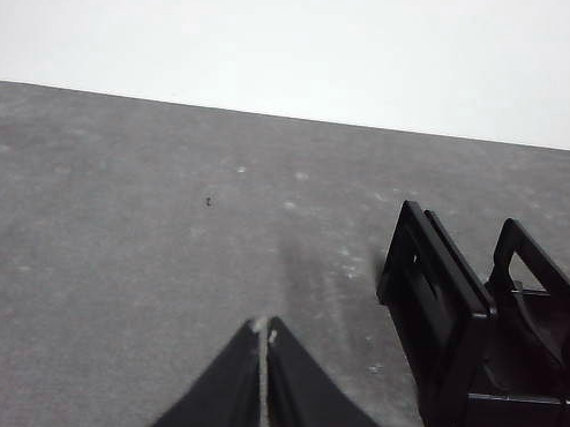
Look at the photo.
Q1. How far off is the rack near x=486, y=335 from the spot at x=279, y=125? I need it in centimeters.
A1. 49.8 cm.

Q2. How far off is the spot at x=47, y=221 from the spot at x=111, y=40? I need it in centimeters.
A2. 36.5 cm.

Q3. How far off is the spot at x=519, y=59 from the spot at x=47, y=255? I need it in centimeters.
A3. 65.3 cm.

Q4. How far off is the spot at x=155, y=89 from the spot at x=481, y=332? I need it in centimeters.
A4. 58.7 cm.

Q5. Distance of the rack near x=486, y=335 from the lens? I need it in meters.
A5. 0.257 m.

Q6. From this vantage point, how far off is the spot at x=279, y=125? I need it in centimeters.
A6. 71.0 cm.

